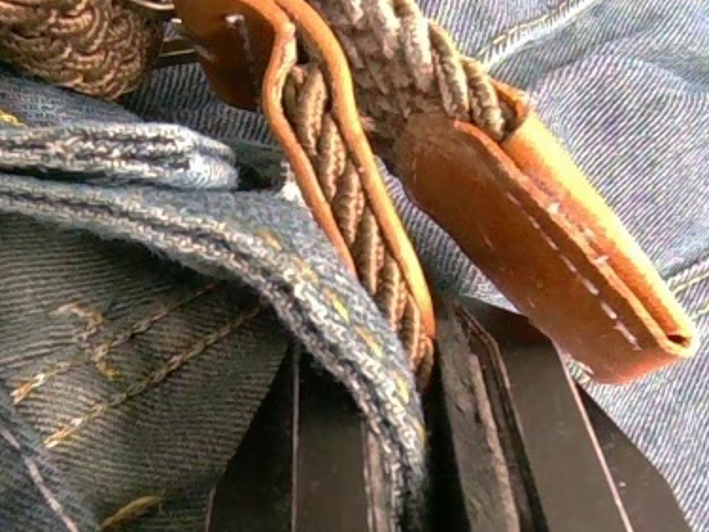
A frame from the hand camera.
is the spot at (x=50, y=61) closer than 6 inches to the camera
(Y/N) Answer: Y
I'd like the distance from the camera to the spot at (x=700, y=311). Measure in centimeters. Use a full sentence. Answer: The spot at (x=700, y=311) is at a depth of 11.8 centimeters.
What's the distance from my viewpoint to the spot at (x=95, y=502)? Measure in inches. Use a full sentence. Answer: The range from the camera to the spot at (x=95, y=502) is 3.2 inches.
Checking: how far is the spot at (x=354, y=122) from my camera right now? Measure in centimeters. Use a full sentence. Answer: The z-distance from the camera to the spot at (x=354, y=122) is 7.9 centimeters.
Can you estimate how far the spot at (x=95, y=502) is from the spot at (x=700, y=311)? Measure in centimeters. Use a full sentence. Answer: The vector from the spot at (x=700, y=311) to the spot at (x=95, y=502) has a length of 9.3 centimeters.
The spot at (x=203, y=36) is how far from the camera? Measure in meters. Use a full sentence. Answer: From the viewpoint of this photo, the spot at (x=203, y=36) is 0.088 meters away.
